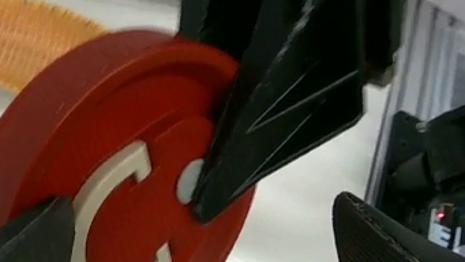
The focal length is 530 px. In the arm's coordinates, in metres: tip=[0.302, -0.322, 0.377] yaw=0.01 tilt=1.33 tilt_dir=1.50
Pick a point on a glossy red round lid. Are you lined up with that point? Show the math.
Glossy red round lid: at (109, 131)
Spot straight below the gripper: (164, 242)
Offset right in the image ≈ -0.026 m
Offset up in the image ≈ 0.021 m
Image right, in the arm's axes = (cos(yaw), sin(yaw)) = (cos(0.01), sin(0.01)) = (1.000, 0.010)
Image up, in the arm's axes = (-sin(yaw), cos(yaw)) = (-0.010, 1.000)
Move = offset right × image right + offset up × image up = -0.026 × (1.000, 0.010) + 0.021 × (-0.010, 1.000) = (-0.026, 0.021) m
Target = tip + move = (0.302, -0.322) + (-0.026, 0.021) = (0.276, -0.301) m
Distance to move = √((-0.026)² + 0.021²) = 0.033 m
Lined up (within 0.02 m)? 0.033 ≥ 0.02, so no
